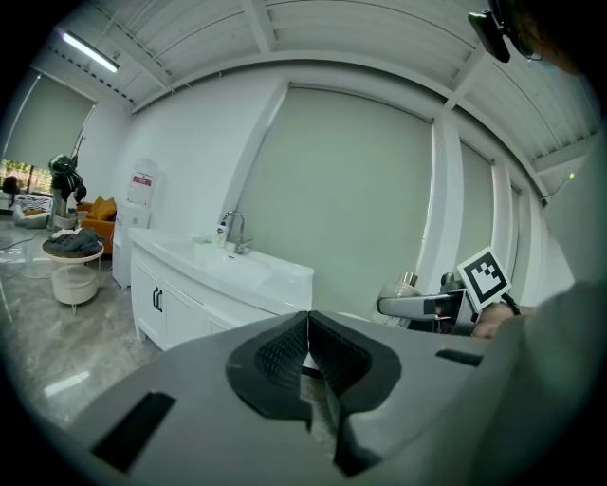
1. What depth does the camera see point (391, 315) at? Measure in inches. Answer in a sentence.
That's 6.7 in.
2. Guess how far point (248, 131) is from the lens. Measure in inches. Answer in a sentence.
That's 38.5 in.
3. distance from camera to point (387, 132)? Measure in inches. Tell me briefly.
About 41.6 in.
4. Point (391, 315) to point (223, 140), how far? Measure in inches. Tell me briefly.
Best guess: 60.5 in.
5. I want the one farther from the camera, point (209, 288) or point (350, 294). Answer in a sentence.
The more distant is point (350, 294).
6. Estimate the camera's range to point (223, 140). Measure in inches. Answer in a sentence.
It's about 39.4 in away.
